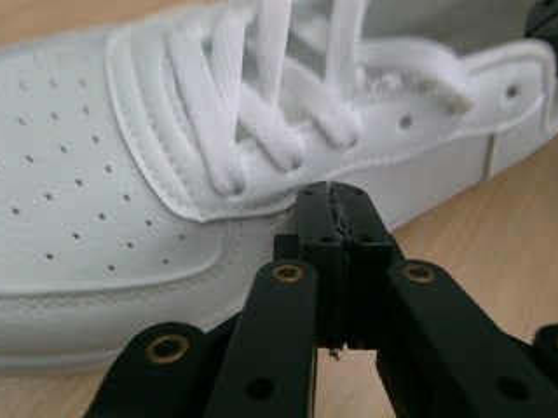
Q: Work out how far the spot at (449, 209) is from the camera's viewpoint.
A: 8.4in.
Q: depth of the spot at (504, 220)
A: 9.0in.
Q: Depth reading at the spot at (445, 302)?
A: 2.5in.
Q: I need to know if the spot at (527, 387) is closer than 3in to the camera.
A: Yes.
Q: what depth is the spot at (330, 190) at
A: 4.0in.
